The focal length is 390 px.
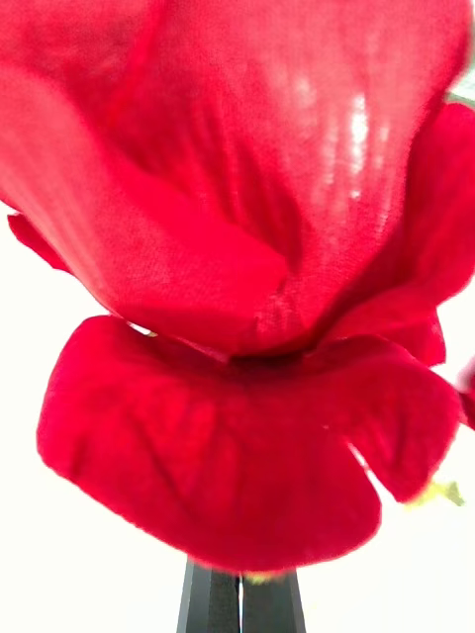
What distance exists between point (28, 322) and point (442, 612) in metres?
0.457

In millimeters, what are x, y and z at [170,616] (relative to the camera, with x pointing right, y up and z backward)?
(-58, -279, -359)

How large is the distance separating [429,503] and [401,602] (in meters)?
0.118

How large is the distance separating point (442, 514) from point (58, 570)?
0.338 metres

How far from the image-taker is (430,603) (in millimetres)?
368

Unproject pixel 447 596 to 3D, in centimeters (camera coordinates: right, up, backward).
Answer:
(20.5, -26.6, -36.6)

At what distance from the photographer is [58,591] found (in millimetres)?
344

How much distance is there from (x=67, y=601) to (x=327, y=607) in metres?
0.239

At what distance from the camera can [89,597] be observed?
34.8cm

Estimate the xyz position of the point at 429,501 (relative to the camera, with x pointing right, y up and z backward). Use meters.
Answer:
(0.169, -0.158, -0.329)

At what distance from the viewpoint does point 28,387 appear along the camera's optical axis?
281 mm

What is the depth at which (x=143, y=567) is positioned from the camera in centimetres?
33.9

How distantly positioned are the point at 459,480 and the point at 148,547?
27.0 cm

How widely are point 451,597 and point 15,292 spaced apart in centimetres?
46.7

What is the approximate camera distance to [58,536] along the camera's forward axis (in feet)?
1.065

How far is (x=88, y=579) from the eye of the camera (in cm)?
34.1

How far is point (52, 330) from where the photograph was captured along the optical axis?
269 mm

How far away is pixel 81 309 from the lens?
265 millimetres
